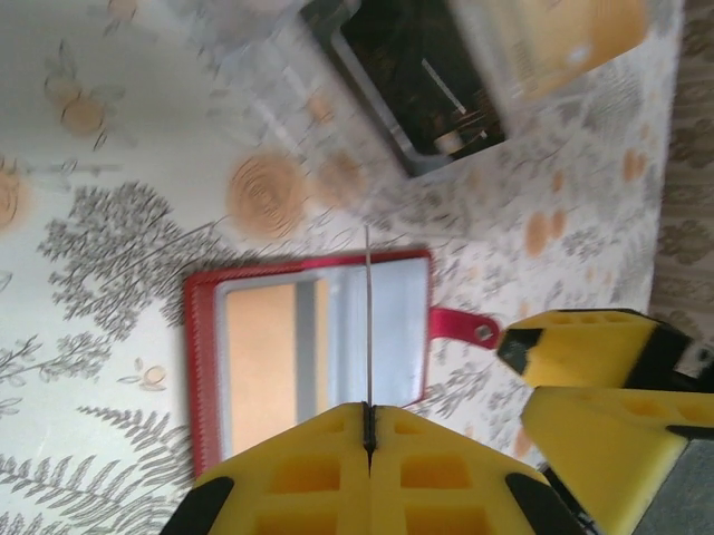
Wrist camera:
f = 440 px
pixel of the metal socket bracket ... Not in the image.
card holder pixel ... <202, 379>
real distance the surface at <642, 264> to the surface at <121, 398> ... 633 mm.
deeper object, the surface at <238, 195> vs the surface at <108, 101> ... The surface at <238, 195>.
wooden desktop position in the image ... No wooden desktop in view.
